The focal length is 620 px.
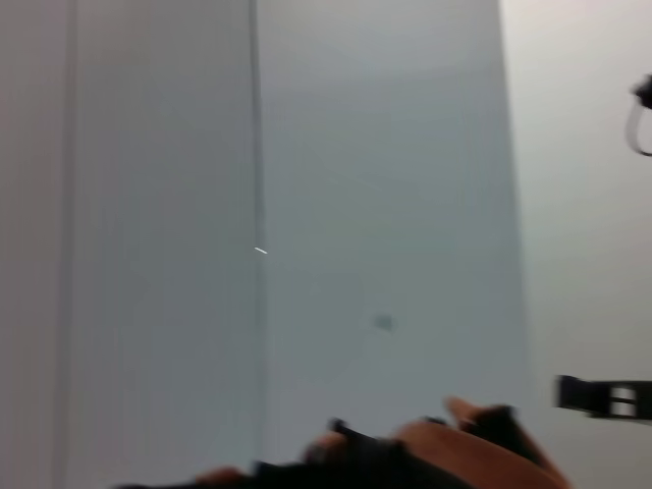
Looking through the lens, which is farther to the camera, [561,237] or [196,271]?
[561,237]

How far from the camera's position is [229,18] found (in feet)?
3.362

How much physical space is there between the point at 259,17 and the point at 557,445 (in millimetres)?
1014

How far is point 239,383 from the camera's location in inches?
36.22

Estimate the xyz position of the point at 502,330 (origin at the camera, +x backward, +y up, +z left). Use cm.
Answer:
(-87.9, -11.7, -25.9)

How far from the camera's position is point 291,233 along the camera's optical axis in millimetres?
986

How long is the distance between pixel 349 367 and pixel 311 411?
0.289 ft

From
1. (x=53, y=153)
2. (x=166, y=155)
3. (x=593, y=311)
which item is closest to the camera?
(x=53, y=153)

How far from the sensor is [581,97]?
4.294 ft

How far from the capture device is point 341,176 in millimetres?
983

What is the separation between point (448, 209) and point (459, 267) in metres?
0.090

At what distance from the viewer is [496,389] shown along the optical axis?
866 millimetres

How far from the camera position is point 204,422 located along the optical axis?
83.7cm

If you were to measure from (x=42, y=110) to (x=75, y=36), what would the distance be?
0.104 metres

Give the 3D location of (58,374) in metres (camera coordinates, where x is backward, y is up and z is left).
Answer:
(-0.624, -0.127, 0.260)

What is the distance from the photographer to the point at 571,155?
130.6cm

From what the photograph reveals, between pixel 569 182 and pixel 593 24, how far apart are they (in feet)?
1.109

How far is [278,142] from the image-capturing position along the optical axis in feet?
3.353

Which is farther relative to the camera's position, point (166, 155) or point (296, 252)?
point (296, 252)

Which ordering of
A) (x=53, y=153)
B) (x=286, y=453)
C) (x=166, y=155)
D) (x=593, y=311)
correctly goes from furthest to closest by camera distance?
1. (x=593, y=311)
2. (x=286, y=453)
3. (x=166, y=155)
4. (x=53, y=153)

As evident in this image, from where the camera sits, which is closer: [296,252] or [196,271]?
[196,271]

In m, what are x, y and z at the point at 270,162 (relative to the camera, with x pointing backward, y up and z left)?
(-1.019, 0.140, 0.080)

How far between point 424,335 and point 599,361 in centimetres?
54.1
